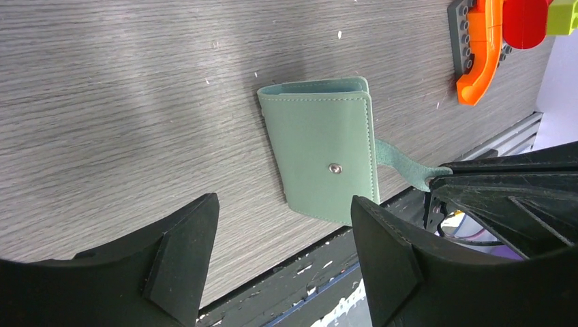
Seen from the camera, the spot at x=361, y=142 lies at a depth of 17 centimetres.
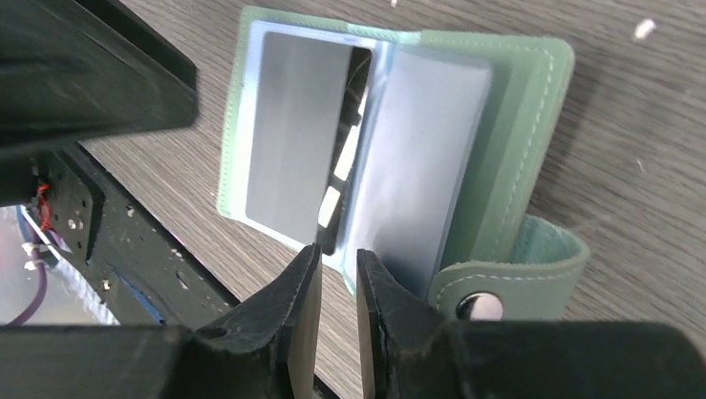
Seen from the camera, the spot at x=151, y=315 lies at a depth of 28 centimetres.
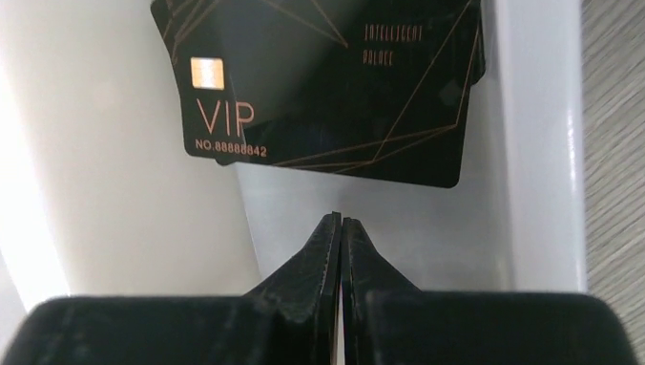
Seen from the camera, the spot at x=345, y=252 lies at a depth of 11 centimetres.
